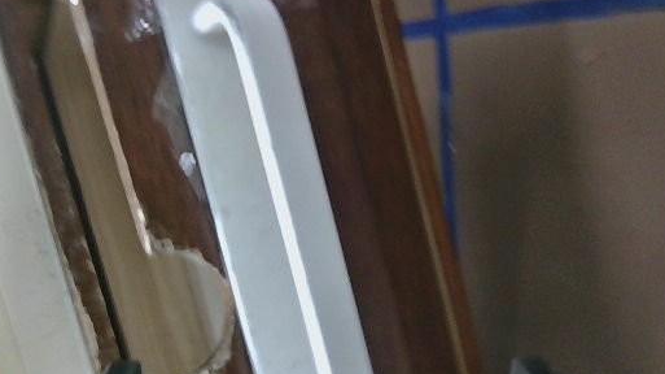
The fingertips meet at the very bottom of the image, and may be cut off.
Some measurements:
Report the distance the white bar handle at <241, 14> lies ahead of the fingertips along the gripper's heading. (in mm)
Ignoring sideways offset, the white bar handle at <241, 14> is ahead of the fingertips along the gripper's pointing direction by 16 mm.
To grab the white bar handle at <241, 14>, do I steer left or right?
Relative to the gripper, the white bar handle at <241, 14> is on the left.
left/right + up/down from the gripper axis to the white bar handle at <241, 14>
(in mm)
The in-plane displacement from the gripper axis to the white bar handle at <241, 14> amounts to 22 mm left and 90 mm up.
